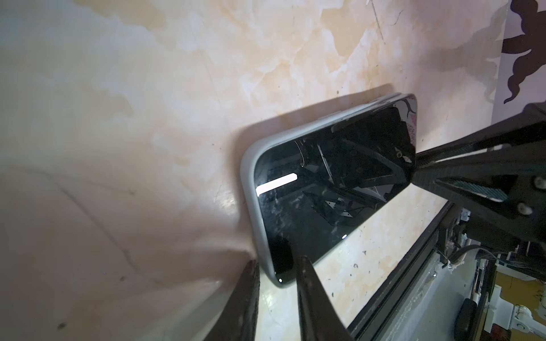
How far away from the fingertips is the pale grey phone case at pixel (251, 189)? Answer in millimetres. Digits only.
44

